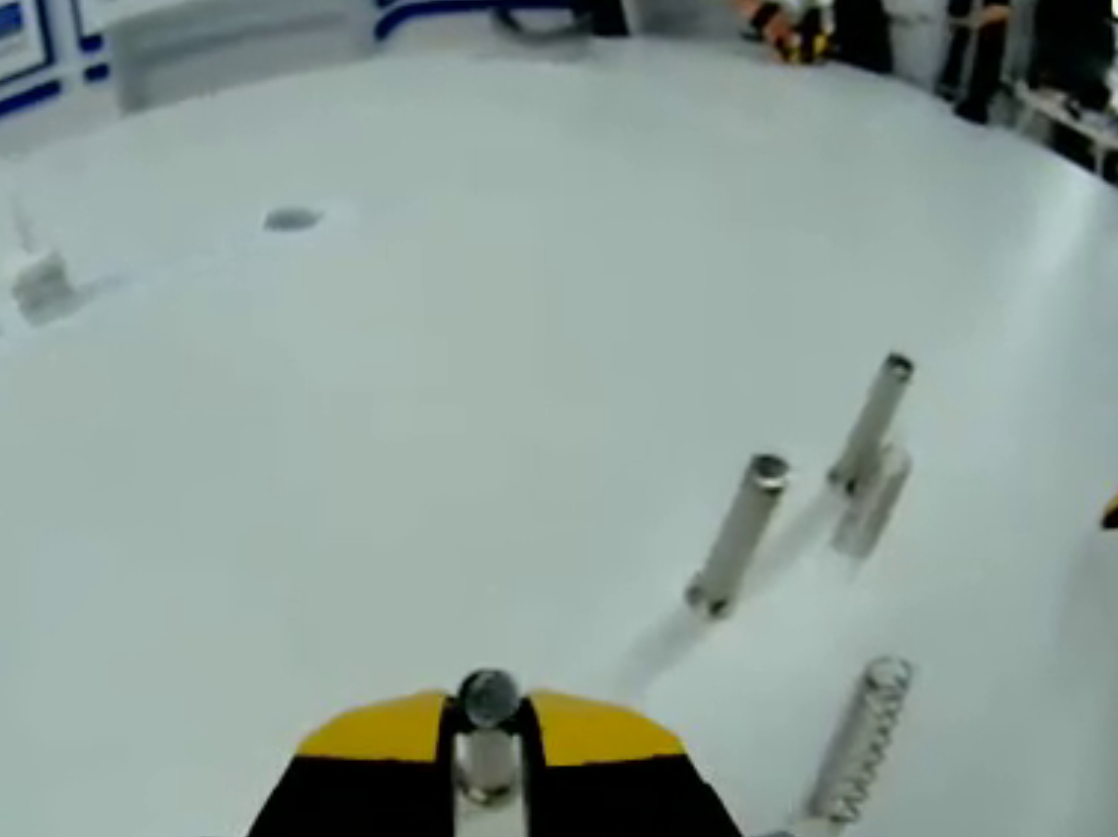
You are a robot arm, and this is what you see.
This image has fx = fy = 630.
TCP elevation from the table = 0.043 m
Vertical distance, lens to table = 0.162 m
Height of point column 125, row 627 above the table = 0.000 m
